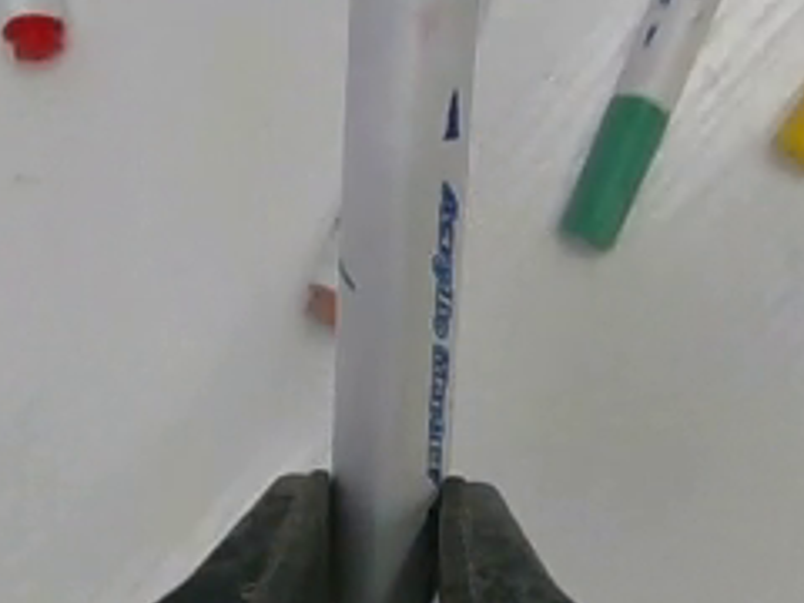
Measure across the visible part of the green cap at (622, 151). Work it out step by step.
Real size ≈ 3.1 cm
Endpoints: (583, 239), (645, 101)
Size in pixels = √((645 − 583)² + (239 − 101)²) = 151 px
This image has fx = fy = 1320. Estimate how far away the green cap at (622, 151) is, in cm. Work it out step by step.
Depth = focal length × real size / size in pixels = 1320 × 3.1 / 151 = 27.1 cm
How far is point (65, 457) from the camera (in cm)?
27.2
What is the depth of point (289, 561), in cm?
11.3
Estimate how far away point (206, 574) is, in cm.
11.0
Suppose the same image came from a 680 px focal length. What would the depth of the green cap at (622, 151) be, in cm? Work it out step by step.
Depth = focal length × real size / size in pixels = 680 × 3.1 / 151 = 14.0 cm
